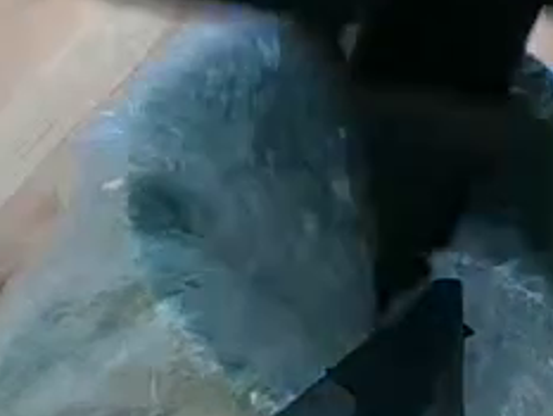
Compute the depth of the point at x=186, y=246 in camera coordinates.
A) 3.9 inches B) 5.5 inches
B
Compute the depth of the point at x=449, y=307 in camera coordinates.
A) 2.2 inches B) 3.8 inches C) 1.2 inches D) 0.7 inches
B
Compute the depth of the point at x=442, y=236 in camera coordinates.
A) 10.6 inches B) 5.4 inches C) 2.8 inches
B
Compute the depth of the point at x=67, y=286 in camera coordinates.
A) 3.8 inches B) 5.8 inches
B
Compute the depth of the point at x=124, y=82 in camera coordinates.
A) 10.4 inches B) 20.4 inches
A
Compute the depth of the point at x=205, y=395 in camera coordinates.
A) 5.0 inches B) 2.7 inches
A
